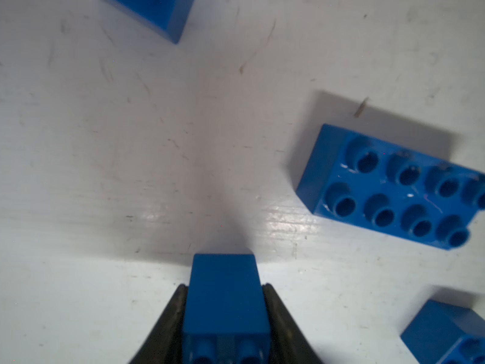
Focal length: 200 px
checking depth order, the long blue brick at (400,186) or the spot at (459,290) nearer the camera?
the long blue brick at (400,186)

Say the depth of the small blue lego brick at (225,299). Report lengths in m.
roughly 0.082 m

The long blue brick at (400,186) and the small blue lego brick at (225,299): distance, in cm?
roughly 7.5 cm

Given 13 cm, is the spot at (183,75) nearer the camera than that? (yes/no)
yes

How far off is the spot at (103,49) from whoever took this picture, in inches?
roughly 2.7 in

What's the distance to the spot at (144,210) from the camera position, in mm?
roughly 93 mm

